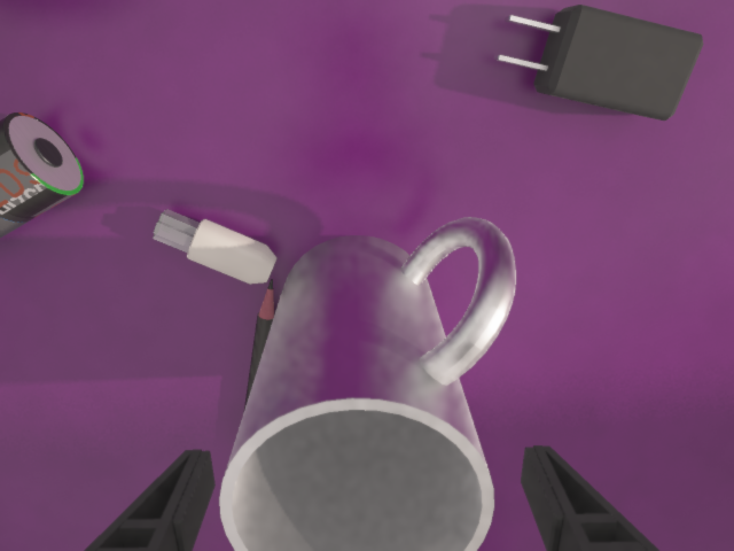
Measured from the camera, the plug at (216, 247) is 8 in away.
The depth of pixel (614, 216) is 9 in.
Pixel (272, 29) and the mug at (375, 361) differ in depth, and the closer of them is the mug at (375, 361).
Of pixel (309, 464) and pixel (578, 230), the one with the larger depth is pixel (578, 230).
Of pixel (577, 452) and pixel (657, 162), the camera is farther from pixel (577, 452).
Relative to the camera, pixel (297, 240) sits at a depth of 9 in.
